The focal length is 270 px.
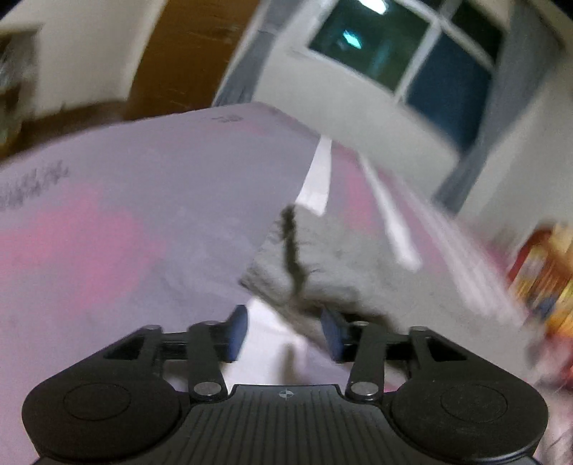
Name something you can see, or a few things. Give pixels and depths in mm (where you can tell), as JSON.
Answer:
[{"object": "brown wooden door", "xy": [183, 54], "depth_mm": 1568}, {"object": "dark window", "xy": [401, 50]}]

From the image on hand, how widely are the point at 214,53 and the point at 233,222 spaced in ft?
6.600

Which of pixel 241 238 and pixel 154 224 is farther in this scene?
pixel 241 238

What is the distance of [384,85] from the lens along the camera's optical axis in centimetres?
166.7

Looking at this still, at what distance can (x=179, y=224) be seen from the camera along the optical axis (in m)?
0.213

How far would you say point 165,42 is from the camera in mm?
1510

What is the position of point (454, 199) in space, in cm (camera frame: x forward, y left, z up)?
(185.3, -135.2, 40.5)

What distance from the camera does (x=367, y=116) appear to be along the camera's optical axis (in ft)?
5.794

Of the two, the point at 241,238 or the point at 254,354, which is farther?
the point at 241,238

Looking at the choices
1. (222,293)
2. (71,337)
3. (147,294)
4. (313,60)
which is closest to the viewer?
(71,337)

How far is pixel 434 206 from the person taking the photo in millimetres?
1028

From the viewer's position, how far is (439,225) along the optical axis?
2.464ft

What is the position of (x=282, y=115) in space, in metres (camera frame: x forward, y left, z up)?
(1.033, 0.022, 0.561)

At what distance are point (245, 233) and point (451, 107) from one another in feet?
7.359

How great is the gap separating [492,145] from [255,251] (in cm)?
232.5

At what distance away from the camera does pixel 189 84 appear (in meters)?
1.693

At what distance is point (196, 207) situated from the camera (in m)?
0.243

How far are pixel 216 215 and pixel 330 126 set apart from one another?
184.3 centimetres
